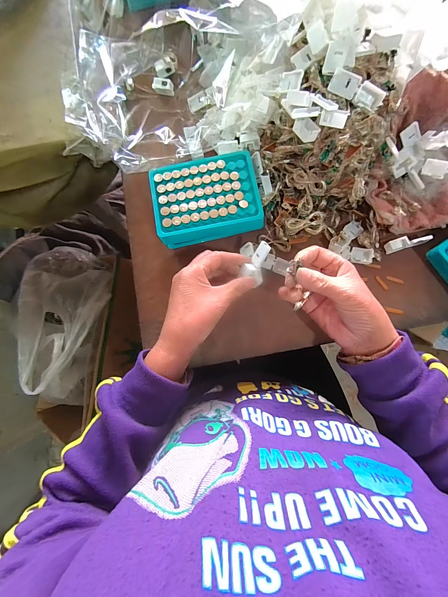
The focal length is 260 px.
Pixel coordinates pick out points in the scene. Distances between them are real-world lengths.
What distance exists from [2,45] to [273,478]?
2.046ft

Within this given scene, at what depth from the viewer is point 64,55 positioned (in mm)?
358

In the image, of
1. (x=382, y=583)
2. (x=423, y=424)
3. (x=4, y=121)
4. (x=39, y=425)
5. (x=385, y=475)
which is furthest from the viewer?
(x=39, y=425)

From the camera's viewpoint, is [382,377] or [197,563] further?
[382,377]

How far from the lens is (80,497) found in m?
0.248

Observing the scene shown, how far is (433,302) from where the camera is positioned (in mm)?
333

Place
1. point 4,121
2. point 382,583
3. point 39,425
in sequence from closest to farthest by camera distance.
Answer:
1. point 382,583
2. point 4,121
3. point 39,425

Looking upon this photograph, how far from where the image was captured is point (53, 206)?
0.473 meters

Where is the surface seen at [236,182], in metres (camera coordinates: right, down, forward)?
(0.016, -0.145, 0.320)

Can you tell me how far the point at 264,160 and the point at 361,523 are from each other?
357 mm

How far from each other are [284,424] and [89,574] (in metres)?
0.169

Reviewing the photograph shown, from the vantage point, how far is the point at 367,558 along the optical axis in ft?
0.495

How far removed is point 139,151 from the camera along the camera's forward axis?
35.8 cm

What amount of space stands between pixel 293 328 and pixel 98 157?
1.178ft

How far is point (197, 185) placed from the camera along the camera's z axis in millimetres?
324

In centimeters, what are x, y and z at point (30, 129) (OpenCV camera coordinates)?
(-25.7, -22.6, 34.9)

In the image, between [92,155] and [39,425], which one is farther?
[39,425]

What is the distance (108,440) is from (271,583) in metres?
0.168

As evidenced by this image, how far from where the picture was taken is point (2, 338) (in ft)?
2.222

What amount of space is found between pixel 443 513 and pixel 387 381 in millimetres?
101

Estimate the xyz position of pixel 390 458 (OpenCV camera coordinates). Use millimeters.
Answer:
(147, 140, 231)

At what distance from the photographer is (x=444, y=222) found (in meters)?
0.323
